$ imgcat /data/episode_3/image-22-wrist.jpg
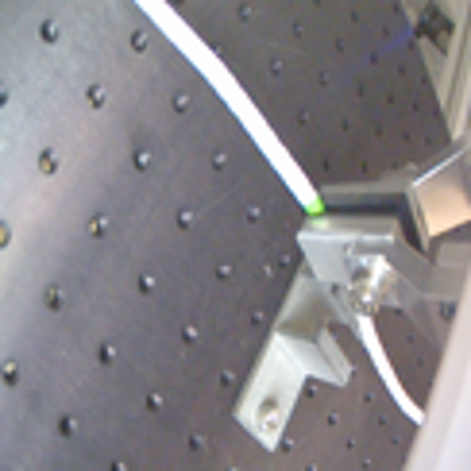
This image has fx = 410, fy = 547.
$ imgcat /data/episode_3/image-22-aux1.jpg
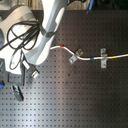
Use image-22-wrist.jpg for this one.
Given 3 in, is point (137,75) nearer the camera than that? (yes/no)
No.

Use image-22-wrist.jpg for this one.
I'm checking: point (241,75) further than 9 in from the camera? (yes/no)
No.

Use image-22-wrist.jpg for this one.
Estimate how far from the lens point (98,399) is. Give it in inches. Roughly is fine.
5

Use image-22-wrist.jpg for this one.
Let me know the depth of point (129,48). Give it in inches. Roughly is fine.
5

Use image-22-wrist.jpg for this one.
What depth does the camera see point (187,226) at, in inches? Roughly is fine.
6

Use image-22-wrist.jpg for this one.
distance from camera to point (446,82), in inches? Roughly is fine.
19

